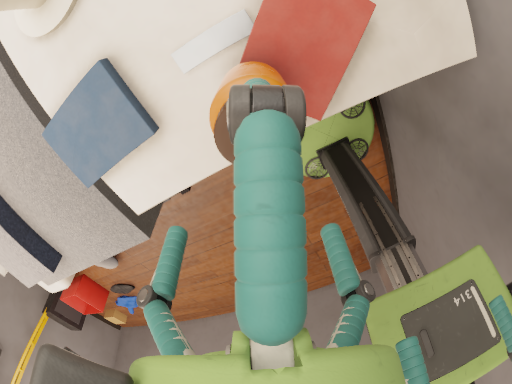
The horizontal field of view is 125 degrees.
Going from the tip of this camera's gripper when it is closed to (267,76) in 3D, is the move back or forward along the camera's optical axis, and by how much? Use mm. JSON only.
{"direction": "forward", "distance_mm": 67}

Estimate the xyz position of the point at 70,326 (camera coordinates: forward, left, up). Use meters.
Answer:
(2.233, 2.686, -1.948)

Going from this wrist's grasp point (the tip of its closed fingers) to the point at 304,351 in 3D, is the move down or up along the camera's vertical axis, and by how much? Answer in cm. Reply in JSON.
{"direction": "down", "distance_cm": 2.7}

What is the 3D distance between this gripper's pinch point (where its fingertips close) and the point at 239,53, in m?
0.273

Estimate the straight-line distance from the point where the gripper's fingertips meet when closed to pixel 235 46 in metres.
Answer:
0.276

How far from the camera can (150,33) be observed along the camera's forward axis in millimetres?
273

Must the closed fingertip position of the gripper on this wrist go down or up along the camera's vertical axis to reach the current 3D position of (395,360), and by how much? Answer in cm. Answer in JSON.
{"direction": "down", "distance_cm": 3.7}

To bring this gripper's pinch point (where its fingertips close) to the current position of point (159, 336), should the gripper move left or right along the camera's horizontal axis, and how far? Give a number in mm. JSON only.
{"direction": "left", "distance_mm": 41}

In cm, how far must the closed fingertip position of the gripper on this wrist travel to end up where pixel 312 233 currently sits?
178.3

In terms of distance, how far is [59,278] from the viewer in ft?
4.096

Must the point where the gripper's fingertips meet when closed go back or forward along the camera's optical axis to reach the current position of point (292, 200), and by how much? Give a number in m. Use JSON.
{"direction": "back", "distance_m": 0.091}

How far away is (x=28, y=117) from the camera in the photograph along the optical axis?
55.1 cm

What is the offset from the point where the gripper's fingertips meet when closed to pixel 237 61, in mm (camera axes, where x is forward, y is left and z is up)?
(183, 27, 198)

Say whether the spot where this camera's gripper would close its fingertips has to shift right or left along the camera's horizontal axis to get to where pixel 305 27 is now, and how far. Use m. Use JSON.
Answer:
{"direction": "right", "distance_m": 0.064}

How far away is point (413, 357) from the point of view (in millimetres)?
81

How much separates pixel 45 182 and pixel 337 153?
1.330 metres

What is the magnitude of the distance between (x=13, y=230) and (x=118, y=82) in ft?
4.229

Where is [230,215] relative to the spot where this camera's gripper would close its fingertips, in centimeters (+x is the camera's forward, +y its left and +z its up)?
(153.5, 18.2, -16.6)

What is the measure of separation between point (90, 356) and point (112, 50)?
14.586 feet

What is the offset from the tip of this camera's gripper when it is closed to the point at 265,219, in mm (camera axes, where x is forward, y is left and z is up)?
(-93, -2, -2)
